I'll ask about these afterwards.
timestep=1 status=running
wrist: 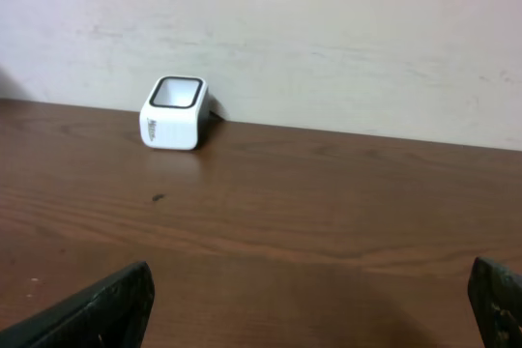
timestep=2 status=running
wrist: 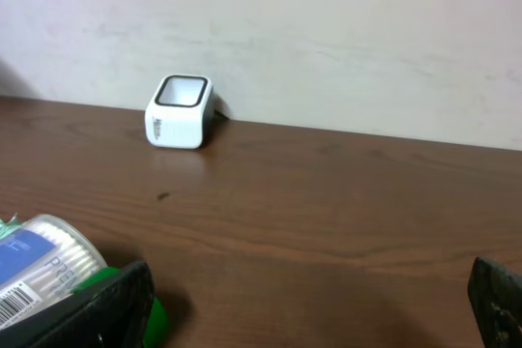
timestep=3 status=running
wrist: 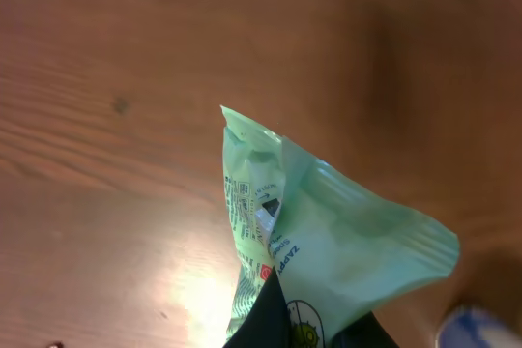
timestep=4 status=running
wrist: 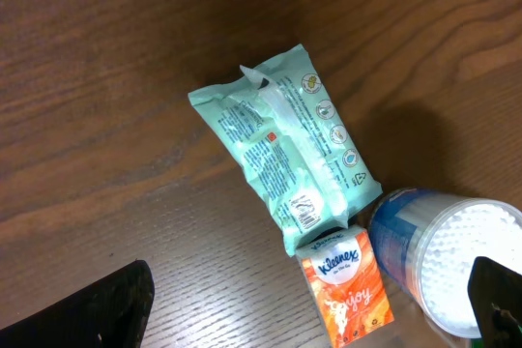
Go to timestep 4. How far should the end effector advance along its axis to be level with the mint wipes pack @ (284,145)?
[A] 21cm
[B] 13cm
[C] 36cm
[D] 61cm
B
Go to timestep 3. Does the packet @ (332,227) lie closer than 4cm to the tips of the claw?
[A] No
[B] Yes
B
